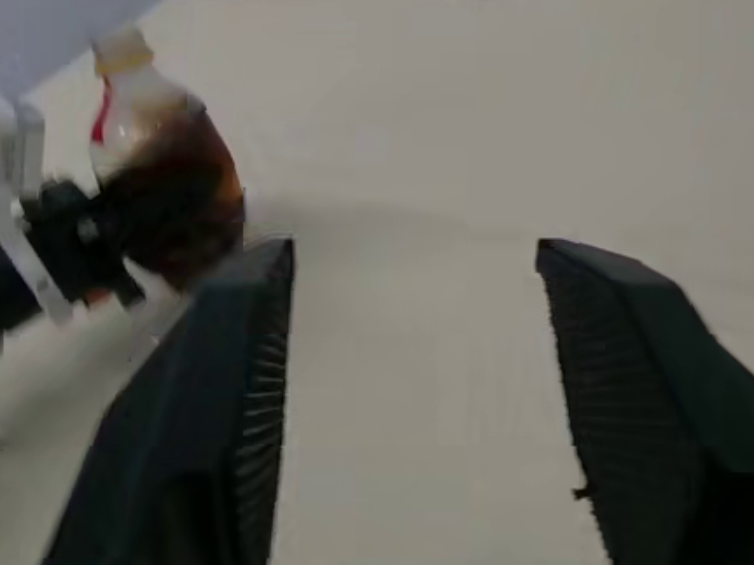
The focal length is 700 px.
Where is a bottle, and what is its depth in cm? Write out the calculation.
Pixel: (154, 137)
Edge pixels: (100, 179), (220, 136)
Span in pixels = √((220 - 100)² + (179 - 136)²) = 127 px
Real span ≈ 6.8 cm
Distance = focal length · real span / span in pixels = 700 · 6.8 / 127 = 37.5 cm
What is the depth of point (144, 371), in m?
0.069
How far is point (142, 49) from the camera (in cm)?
36.4
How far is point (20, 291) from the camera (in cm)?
34.7
